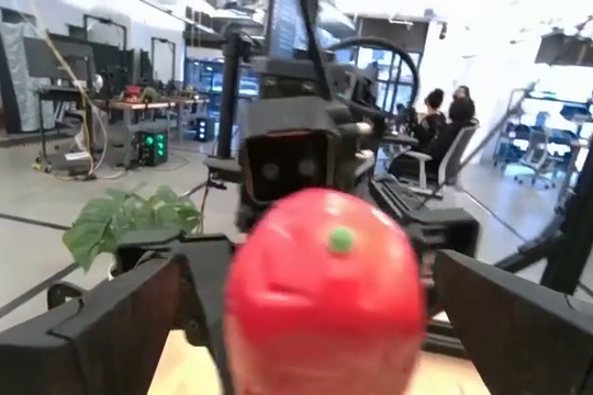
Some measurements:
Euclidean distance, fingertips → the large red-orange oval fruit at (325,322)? roughly 0.035 meters
